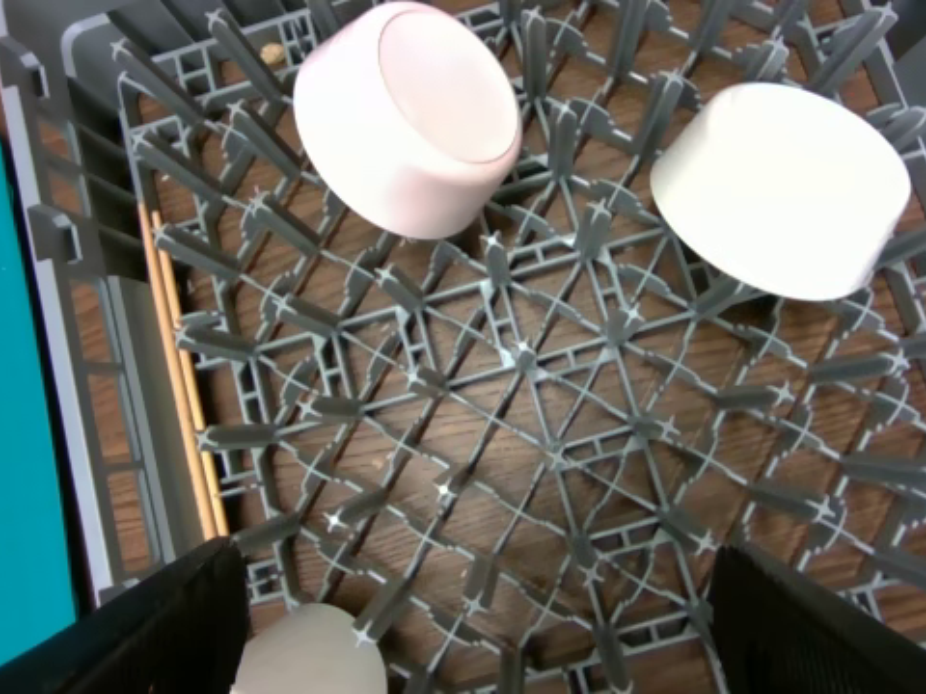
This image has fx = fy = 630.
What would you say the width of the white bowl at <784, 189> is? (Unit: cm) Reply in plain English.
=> The width of the white bowl at <784, 189> is 10.3 centimeters.
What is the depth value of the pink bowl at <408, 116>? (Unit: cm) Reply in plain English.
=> The distance between the lens and the pink bowl at <408, 116> is 27.7 centimeters.
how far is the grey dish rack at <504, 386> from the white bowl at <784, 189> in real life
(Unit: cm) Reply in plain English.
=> The grey dish rack at <504, 386> lies at a distance from the white bowl at <784, 189> of about 18.1 centimeters.
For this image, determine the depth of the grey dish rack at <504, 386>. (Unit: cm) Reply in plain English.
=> In this image, the depth of the grey dish rack at <504, 386> is roughly 37.3 centimeters.
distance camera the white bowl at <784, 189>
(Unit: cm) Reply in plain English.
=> The white bowl at <784, 189> sits 26.9 centimeters from the camera.
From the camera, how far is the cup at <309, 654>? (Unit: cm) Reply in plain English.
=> The z-distance from the camera to the cup at <309, 654> is 28.7 centimeters.
